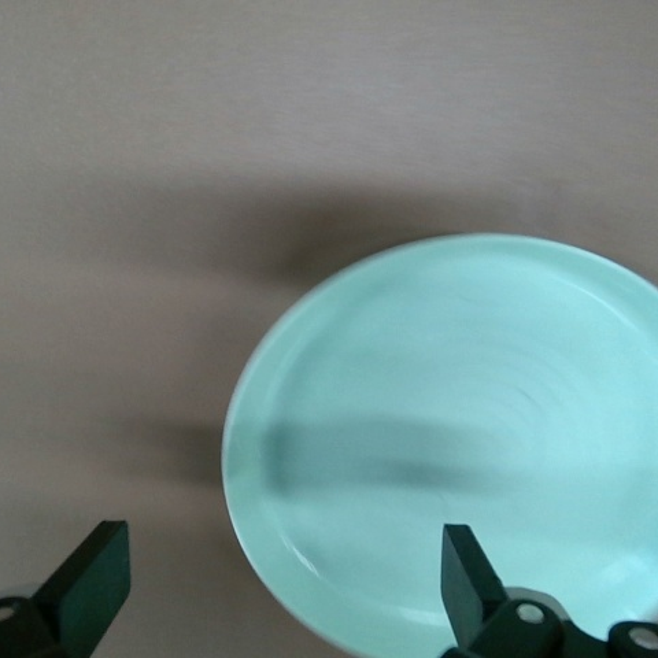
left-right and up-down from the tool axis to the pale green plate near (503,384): right 78 millimetres, up 41 millimetres
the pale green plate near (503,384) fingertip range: 95 millimetres
